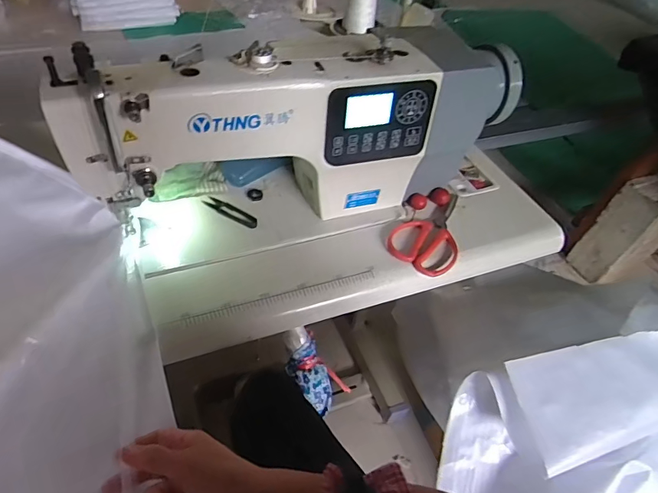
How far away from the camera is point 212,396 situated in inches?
45.68

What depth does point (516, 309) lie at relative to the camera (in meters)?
0.89

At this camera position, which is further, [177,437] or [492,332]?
[492,332]

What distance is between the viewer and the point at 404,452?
118.2 cm

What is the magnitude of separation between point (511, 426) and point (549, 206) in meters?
1.65

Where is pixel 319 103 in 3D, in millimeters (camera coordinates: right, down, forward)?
(-13, -170, 519)

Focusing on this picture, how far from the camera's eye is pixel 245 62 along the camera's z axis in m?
0.50

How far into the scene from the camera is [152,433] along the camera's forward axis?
0.43 metres

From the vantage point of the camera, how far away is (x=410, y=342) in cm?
106.2

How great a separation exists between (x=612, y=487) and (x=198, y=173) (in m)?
0.77

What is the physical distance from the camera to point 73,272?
511 mm

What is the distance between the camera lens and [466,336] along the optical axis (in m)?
0.91

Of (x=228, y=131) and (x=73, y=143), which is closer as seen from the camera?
(x=73, y=143)

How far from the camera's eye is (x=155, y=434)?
0.43m

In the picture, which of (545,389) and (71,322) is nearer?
(71,322)

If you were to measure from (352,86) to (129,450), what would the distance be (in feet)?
1.48

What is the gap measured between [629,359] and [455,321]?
32.1cm

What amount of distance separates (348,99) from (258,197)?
234 millimetres

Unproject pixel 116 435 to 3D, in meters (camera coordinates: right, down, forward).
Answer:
(-0.214, 0.190, 0.428)

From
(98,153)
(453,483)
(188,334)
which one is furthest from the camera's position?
(453,483)

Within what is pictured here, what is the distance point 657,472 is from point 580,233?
1401 mm

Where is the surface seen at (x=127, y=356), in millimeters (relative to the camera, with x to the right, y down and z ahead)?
(-227, 124, 478)

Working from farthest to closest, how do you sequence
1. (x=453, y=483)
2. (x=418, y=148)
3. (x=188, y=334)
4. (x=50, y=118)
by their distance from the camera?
(x=453, y=483), (x=418, y=148), (x=188, y=334), (x=50, y=118)
